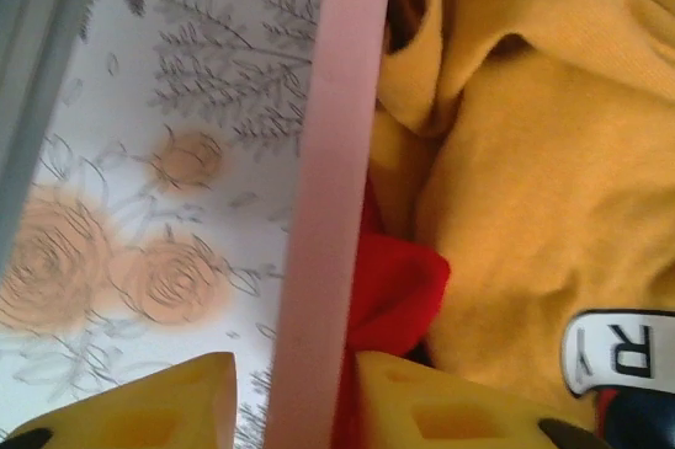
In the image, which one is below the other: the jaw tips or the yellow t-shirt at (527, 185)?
the jaw tips

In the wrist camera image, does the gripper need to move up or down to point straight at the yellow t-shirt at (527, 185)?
up

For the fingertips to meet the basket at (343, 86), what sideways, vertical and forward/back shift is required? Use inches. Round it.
right: 0 inches / up: 2 inches / forward: 0 inches

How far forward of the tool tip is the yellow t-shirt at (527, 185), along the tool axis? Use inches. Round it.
2 inches

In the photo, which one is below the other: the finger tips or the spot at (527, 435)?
the spot at (527, 435)

